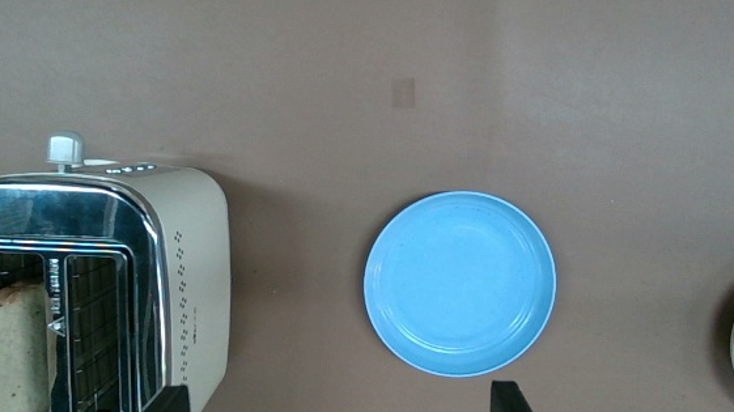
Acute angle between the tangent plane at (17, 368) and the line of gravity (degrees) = 12
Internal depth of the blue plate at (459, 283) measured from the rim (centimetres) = 1.5
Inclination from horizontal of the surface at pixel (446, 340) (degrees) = 7
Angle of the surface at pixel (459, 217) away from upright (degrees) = 77
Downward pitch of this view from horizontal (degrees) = 82
